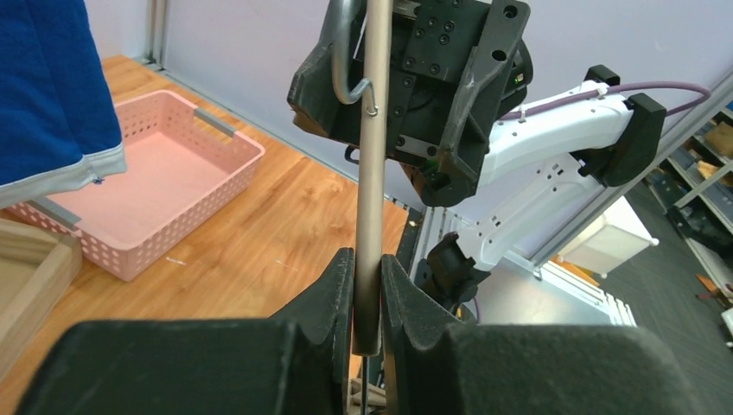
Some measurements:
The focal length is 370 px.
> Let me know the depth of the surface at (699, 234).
3.632 metres.
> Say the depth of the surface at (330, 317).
0.081 metres.
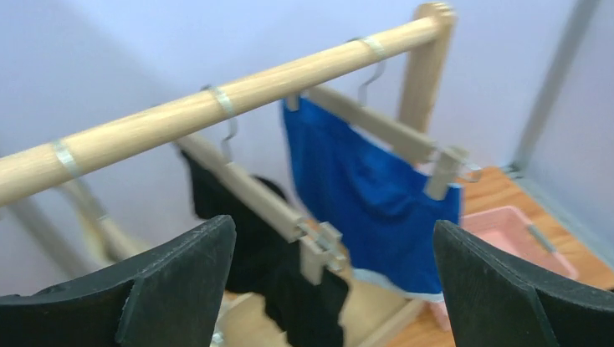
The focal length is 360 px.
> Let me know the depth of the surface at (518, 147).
1.032 metres.
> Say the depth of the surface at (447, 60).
0.773 metres.
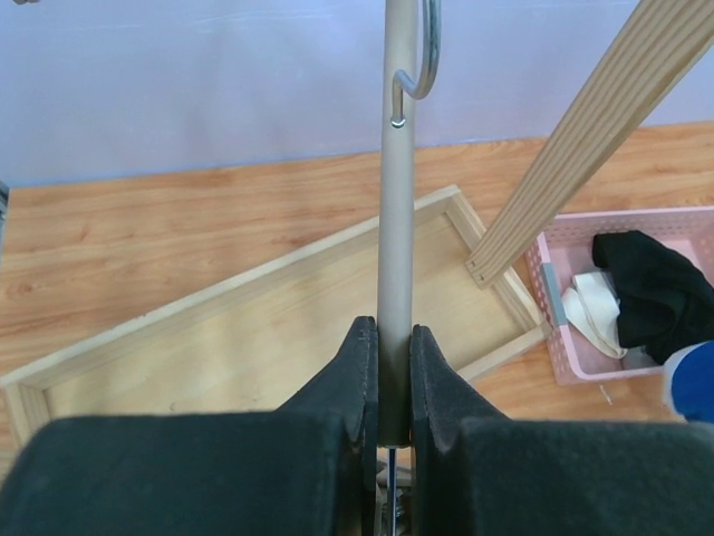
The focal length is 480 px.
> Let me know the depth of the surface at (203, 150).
0.678 metres.
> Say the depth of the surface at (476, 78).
0.621 metres.
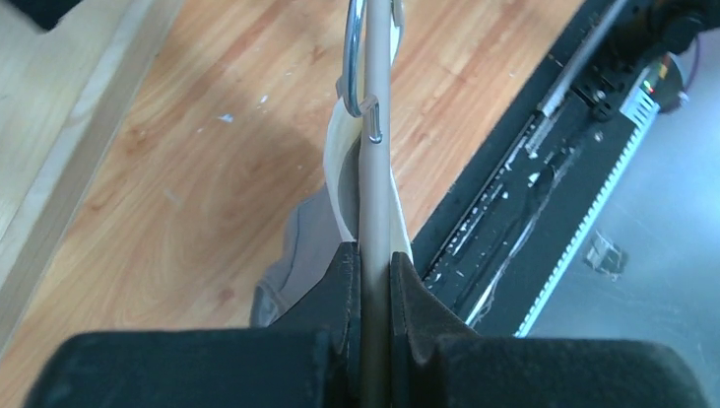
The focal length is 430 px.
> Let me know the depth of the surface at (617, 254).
0.492 metres.
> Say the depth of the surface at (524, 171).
0.486 metres.
